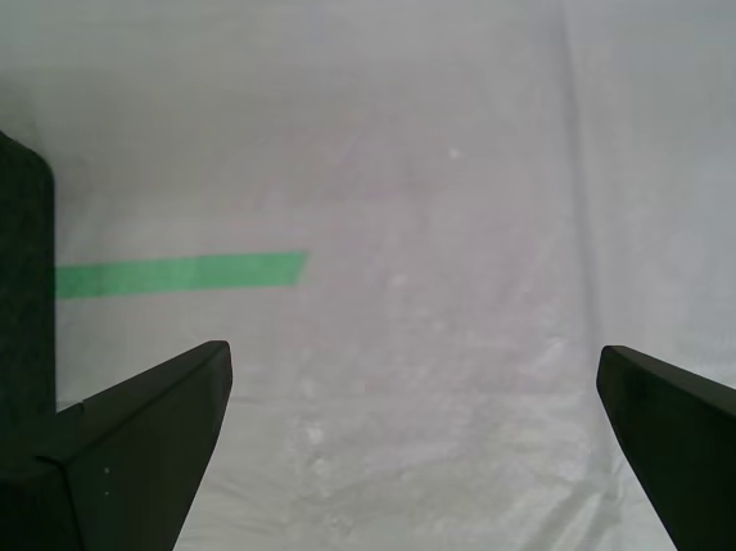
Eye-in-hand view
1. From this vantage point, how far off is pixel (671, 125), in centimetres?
Seen from the camera, pixel (671, 125) lies at a depth of 29.3 centimetres.
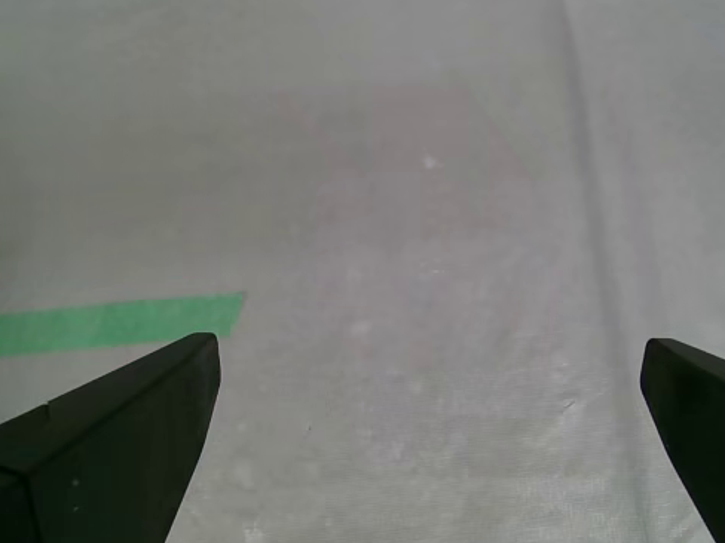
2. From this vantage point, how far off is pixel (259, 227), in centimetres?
Seen from the camera, pixel (259, 227) lies at a depth of 26.2 centimetres.
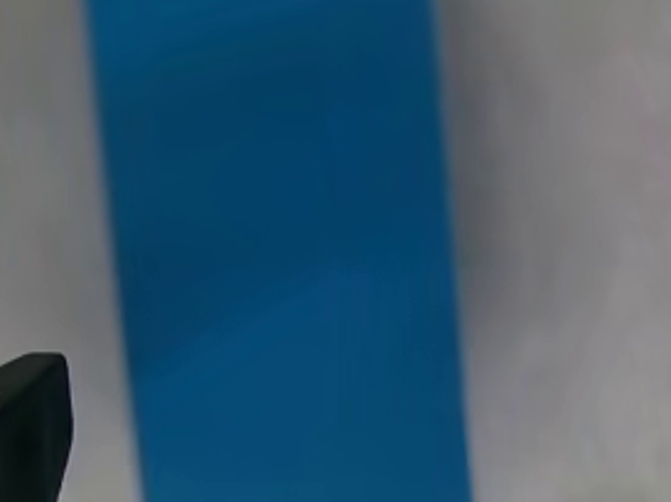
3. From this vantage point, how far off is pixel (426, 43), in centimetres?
Seen from the camera, pixel (426, 43) lies at a depth of 10.6 centimetres.
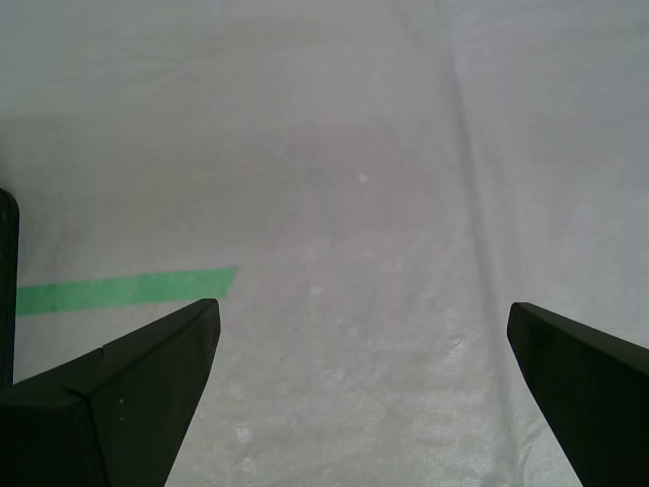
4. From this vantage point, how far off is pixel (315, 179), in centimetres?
Seen from the camera, pixel (315, 179) lies at a depth of 26.6 centimetres.
